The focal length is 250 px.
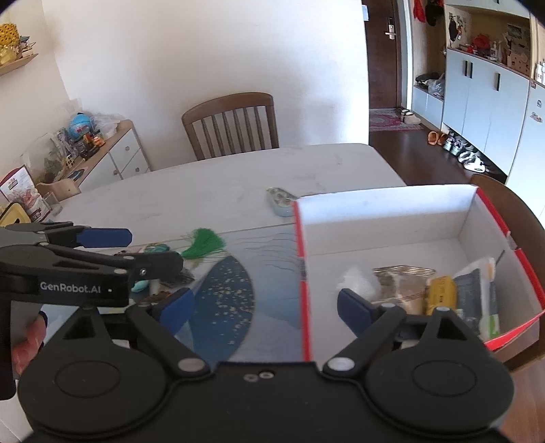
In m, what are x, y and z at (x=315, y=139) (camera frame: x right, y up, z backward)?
(0.269, 0.517, -1.332)

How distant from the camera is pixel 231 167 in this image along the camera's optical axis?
614 millimetres

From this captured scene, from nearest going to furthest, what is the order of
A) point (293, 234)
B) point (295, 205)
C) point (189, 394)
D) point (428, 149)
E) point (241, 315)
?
point (189, 394) → point (295, 205) → point (241, 315) → point (293, 234) → point (428, 149)

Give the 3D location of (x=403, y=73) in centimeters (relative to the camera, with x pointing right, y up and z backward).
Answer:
(160.0, 186.7, -223.1)

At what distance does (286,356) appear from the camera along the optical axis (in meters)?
0.281

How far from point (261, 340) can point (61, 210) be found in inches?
33.81

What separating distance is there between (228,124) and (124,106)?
613 mm

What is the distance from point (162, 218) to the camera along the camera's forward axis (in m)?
0.522

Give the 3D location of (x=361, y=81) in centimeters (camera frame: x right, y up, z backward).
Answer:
(48.9, 78.8, -108.9)

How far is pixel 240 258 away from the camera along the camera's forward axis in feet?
1.332

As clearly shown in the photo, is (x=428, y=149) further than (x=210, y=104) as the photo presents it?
Yes

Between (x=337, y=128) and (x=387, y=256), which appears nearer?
(x=387, y=256)

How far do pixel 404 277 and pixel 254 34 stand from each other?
47.19 inches

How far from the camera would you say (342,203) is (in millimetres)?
314

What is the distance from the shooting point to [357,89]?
1121 millimetres

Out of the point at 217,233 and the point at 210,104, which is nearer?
the point at 217,233

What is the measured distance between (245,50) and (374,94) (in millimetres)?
2242

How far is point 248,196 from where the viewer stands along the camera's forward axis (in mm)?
518

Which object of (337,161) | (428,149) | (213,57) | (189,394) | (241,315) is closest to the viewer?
(189,394)

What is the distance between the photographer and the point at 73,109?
1.007 meters

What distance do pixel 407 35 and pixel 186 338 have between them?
3197mm

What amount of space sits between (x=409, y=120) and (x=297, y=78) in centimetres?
193.6

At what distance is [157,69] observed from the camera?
39.17 inches
